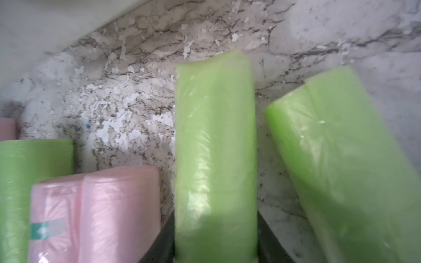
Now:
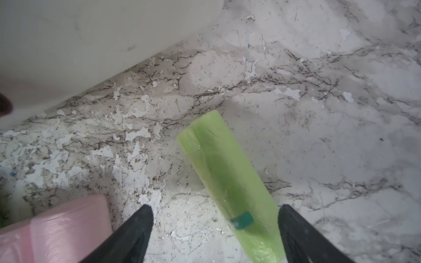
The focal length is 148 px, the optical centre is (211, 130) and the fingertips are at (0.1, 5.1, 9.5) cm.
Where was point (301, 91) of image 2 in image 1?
out of view
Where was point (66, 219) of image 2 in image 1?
[113, 187]
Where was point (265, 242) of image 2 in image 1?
out of view
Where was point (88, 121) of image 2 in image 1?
[153, 81]
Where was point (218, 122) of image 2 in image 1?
[354, 87]
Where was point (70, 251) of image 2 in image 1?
[112, 228]
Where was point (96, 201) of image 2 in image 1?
[148, 175]
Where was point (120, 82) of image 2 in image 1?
[193, 35]
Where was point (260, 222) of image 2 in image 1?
out of view
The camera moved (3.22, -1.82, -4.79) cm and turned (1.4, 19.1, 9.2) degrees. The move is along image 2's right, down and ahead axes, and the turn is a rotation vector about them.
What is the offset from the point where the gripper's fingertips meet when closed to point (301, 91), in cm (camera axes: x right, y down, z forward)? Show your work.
In image 1: out of view, so can't triangulate
Estimated depth ≈ 18.2 cm
Right of the camera ≈ 11.1 cm
Down from the camera ≈ -4.5 cm
Offset = (right, down, depth) − fingertips = (11.1, -4.5, 18.2) − (0.1, 5.1, 9.5) = (11.0, -9.6, 8.7) cm
Is that point where the fingertips would close? no
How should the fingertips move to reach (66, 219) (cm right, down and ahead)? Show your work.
In image 1: (113, 187)
Lens distortion: small
Corrected for the turn = (113, 187) rotated by (-1.4, -19.1, -9.2) degrees = (32, 238)
Disparity in x = 32 − 66 = -34 px
Pixels from centre = 32 − 211 = -179 px
Depth = (focal length × move right − pixels from centre × move ahead) ÷ disparity = (148 × 3.22 − (-179) × (-4.79)) ÷ (-34) = (476.56 − 857.41) ÷ (-34) = -380.85 ÷ (-34) = 11.2 cm
Right of the camera ≈ -11.0 cm
Down from the camera ≈ 6.3 cm
Offset = (right, down, depth) − fingertips = (-11.0, 6.3, 11.2) − (0.1, 5.1, 9.5) = (-11.1, 1.2, 1.7) cm
Is that point where the fingertips would close? no
